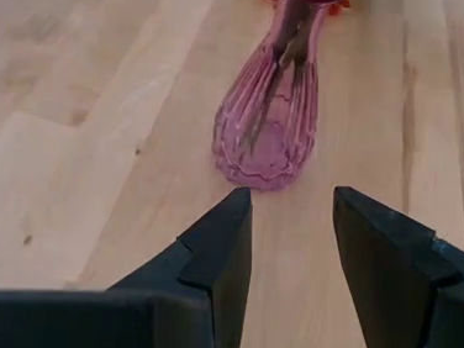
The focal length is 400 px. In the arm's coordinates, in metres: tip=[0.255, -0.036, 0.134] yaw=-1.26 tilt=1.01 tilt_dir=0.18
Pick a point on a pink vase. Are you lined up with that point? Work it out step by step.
Pink vase: at (269, 117)
Spot straight below the gripper: (220, 331)
Error right in the image ≈ 0.014 m
Error up in the image ≈ 0.100 m
Image right, in the arm's axes = (cos(yaw), sin(yaw)) = (cos(-1.26), sin(-1.26)) = (0.306, -0.952)
Image up, in the arm's axes = (-sin(yaw), cos(yaw)) = (0.952, 0.306)
Move = error right × image right + error up × image up = 0.014 × (0.306, -0.952) + 0.100 × (0.952, 0.306) = (0.099, 0.017) m
New position = tip + move = (0.255, -0.036) + (0.099, 0.017) = (0.354, -0.019) m
Distance to move = √(0.099² + 0.017²) = 0.100 m
Lined up (within 0.02 m)? 0.100 ≥ 0.02, so no
